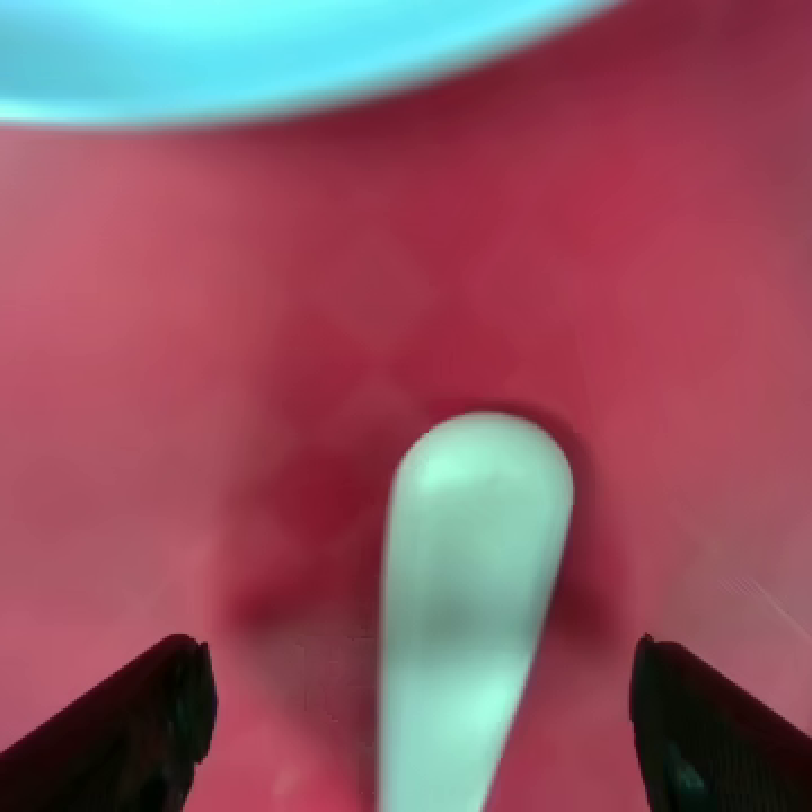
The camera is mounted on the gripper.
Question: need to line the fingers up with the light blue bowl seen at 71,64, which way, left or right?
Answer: Left

